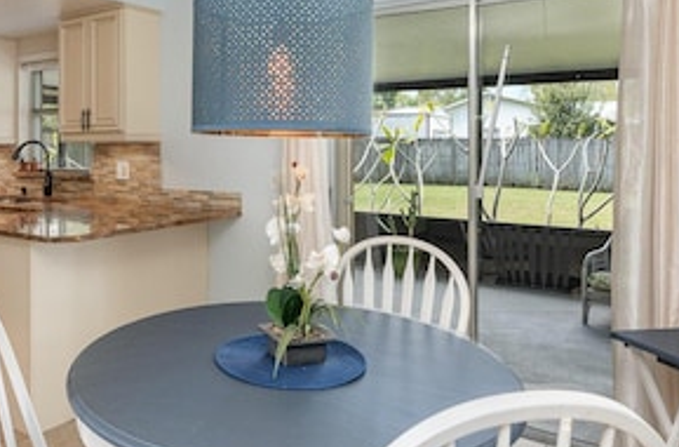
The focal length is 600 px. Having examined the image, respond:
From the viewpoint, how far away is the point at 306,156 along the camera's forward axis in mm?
3046

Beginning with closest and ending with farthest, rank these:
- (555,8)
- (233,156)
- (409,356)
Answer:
(409,356) < (555,8) < (233,156)

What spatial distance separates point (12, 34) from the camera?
4.38 meters

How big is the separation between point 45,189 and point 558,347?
3.57 m

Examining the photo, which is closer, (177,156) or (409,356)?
(409,356)

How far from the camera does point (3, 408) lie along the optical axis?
4.78 feet

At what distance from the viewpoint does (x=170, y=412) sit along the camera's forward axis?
1296 millimetres

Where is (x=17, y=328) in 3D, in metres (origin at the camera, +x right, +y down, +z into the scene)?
(-1.50, 0.48, 2.64)

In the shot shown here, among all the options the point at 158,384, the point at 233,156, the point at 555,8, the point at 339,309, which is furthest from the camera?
the point at 233,156

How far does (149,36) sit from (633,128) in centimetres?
273

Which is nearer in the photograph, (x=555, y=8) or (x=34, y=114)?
(x=555, y=8)

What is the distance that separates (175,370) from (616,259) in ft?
6.12

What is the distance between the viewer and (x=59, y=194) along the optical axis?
4368mm

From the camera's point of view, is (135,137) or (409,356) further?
(135,137)

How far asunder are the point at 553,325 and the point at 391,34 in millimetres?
2038

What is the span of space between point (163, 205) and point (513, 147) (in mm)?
2036

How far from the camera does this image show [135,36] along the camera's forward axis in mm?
3558

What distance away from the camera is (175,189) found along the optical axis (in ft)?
12.6

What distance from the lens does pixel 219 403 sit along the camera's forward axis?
136 centimetres

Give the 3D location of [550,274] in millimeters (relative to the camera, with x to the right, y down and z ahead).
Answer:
(1164, 259, 3855)

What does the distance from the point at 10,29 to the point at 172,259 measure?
245cm

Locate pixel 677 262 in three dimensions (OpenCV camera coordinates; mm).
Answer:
(1176, 113, 2480)

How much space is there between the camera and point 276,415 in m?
1.32
